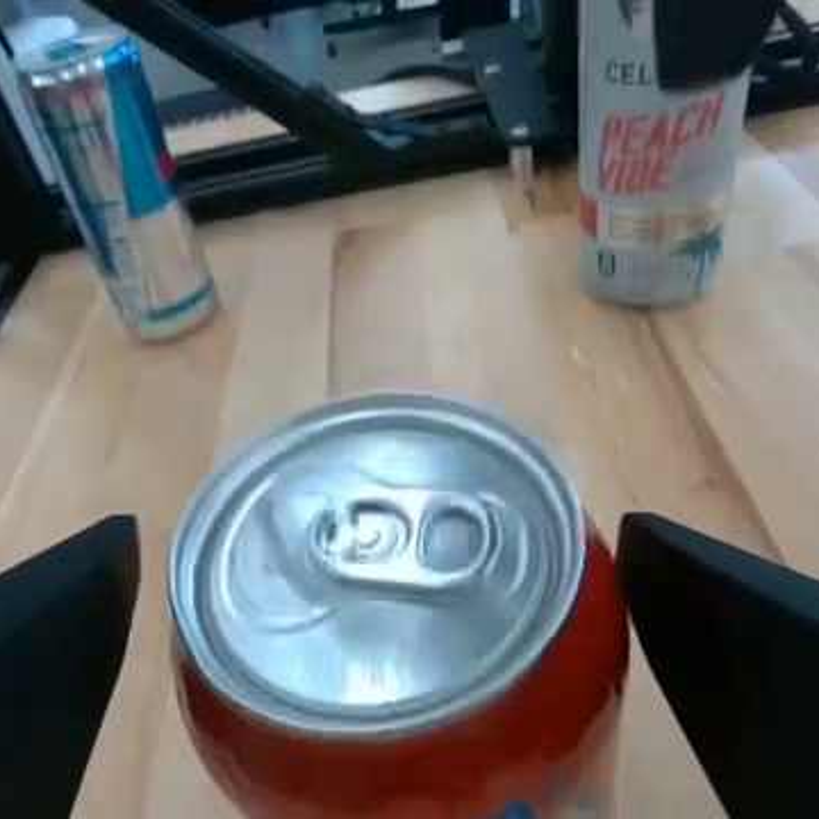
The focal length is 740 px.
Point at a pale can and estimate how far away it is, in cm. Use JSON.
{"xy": [658, 135], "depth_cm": 25.7}
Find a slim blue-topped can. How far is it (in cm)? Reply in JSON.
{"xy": [83, 80], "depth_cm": 29.5}
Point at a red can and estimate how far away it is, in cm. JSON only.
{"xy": [401, 613], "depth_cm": 9.0}
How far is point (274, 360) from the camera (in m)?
0.34
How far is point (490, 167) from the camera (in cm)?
43.4
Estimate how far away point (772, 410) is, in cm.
25.4
